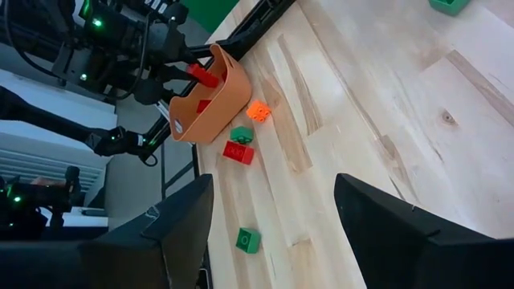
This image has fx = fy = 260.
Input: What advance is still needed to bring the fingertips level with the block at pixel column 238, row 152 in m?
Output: approx. 0.355 metres
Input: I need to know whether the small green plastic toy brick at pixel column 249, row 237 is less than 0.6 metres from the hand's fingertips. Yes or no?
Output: yes
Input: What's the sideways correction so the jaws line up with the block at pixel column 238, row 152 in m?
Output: 0.045 metres to the left
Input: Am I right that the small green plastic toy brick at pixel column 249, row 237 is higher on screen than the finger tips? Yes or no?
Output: no
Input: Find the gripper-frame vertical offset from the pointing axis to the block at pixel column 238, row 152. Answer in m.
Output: 0.133 metres down
